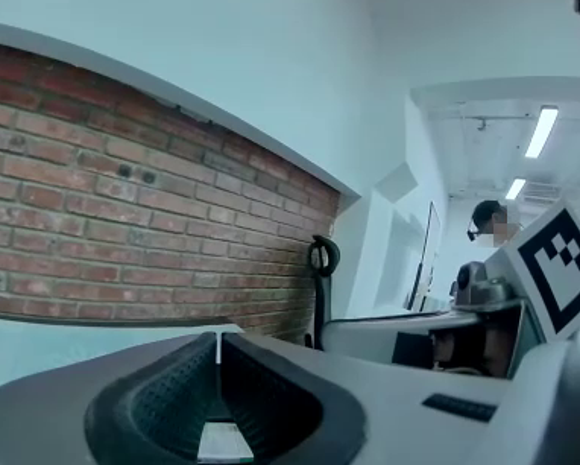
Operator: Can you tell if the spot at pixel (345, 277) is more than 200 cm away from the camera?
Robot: no
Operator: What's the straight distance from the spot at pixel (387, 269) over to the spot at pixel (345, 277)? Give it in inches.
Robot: approx. 34.6 in
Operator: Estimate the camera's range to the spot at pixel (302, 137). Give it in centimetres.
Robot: approx. 81.9 cm
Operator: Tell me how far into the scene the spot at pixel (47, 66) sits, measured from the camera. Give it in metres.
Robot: approx. 0.263 m
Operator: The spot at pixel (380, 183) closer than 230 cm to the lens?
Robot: yes
